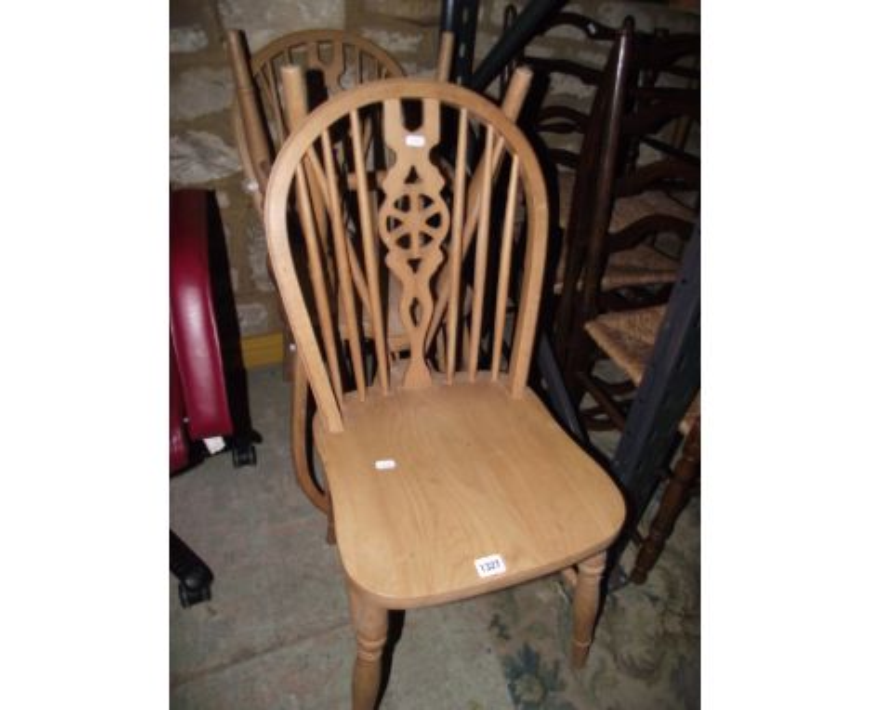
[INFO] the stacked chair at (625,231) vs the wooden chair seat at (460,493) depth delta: 12.9 inches.
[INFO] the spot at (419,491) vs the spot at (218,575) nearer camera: The spot at (419,491).
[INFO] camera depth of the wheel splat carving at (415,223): 35.0 inches.
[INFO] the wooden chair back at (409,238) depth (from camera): 36.9 inches.
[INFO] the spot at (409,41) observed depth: 58.9 inches.
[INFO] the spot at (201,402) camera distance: 35.8 inches.
